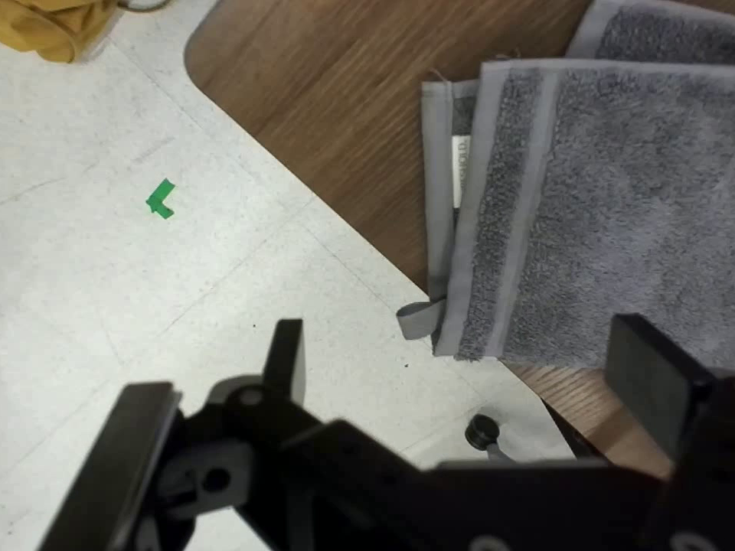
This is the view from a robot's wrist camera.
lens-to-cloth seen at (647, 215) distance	302 mm.
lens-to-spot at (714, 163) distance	286 mm.
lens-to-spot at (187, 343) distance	1274 mm.
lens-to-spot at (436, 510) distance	76 mm.
